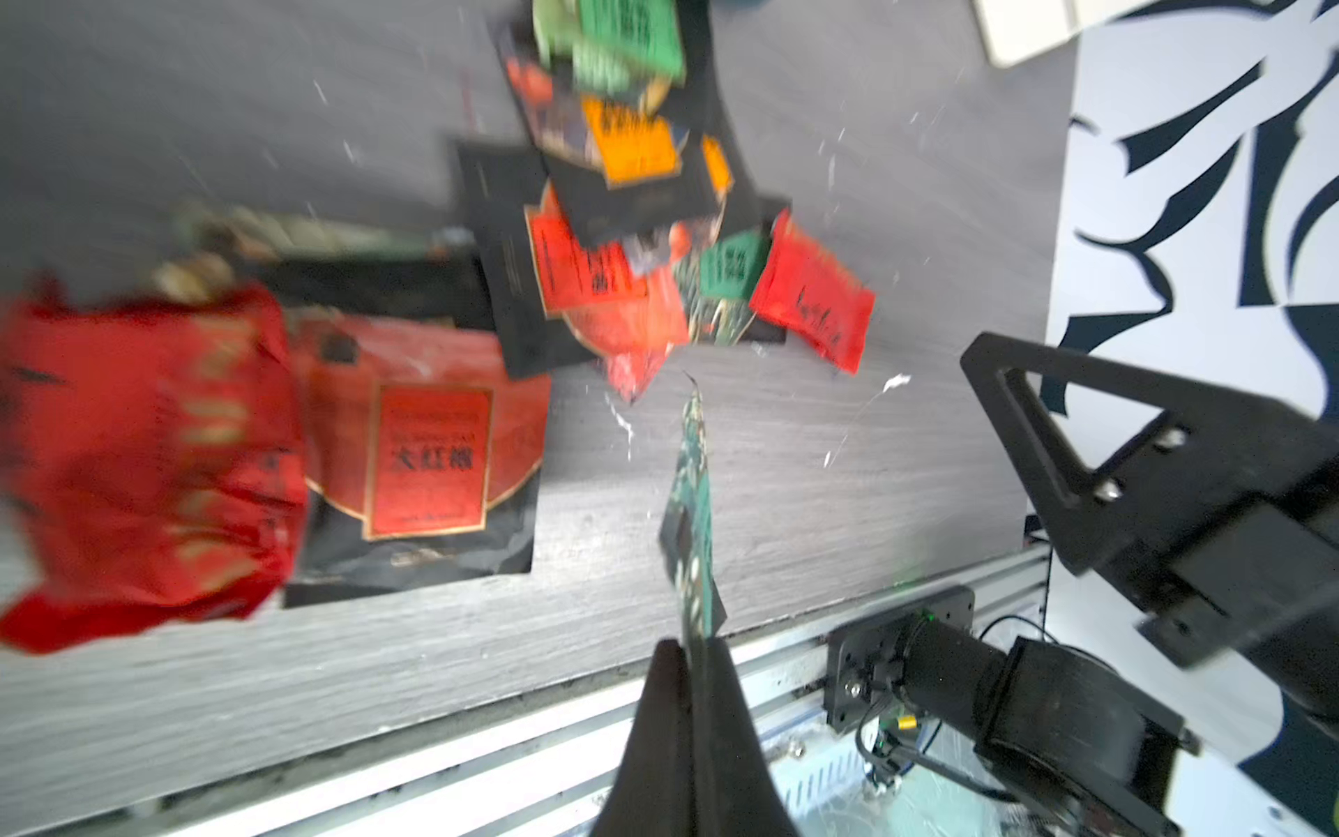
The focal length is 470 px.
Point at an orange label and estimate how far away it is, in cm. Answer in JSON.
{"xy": [429, 423], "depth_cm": 15.8}
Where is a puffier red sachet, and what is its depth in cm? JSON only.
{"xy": [155, 486], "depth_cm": 10.7}
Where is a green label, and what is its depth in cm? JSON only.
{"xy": [634, 27], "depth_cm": 19.9}
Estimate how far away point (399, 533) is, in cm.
15.5
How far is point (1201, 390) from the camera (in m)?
0.127
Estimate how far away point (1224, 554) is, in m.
0.121
